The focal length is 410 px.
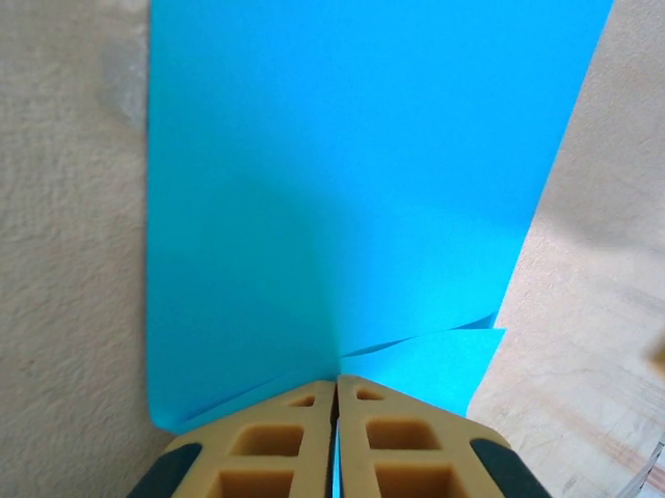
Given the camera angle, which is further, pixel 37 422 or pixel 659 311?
pixel 659 311

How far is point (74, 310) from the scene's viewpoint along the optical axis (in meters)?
0.06

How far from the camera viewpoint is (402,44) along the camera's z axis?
70 millimetres

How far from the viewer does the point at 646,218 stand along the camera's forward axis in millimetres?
178

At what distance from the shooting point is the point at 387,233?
85 mm

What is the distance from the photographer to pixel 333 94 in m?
0.07

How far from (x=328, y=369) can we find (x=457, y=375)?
0.05 metres

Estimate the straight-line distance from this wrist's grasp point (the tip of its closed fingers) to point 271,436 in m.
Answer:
0.02

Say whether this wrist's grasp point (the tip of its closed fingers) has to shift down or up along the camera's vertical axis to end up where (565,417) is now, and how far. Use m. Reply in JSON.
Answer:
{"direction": "down", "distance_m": 0.058}

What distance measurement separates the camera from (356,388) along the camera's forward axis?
0.273 feet

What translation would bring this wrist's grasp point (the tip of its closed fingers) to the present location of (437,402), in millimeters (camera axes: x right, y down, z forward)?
(32, 13, 29)

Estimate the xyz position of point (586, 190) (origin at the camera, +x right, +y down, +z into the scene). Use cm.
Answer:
(8.6, -1.9, 13.3)

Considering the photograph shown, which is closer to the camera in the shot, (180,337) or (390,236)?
(180,337)

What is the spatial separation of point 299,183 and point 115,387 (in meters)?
0.04

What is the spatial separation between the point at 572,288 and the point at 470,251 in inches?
3.10

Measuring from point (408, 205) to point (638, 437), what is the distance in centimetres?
45.1

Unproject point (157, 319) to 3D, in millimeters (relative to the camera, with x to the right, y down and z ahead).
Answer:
(-26, 11, 62)

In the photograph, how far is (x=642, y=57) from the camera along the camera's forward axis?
0.403 feet

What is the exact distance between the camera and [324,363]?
0.09m

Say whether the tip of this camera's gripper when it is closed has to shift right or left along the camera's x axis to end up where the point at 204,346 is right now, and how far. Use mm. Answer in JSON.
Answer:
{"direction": "left", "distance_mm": 22}

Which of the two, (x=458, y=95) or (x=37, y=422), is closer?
(x=37, y=422)

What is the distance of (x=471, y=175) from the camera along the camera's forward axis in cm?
9.4

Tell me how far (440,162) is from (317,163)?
1.24 inches

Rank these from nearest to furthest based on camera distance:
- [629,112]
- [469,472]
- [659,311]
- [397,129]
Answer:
[469,472] < [397,129] < [629,112] < [659,311]

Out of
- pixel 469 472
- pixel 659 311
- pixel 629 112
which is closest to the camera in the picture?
pixel 469 472

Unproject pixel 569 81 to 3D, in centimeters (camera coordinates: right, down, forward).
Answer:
(6.3, -4.3, 10.4)
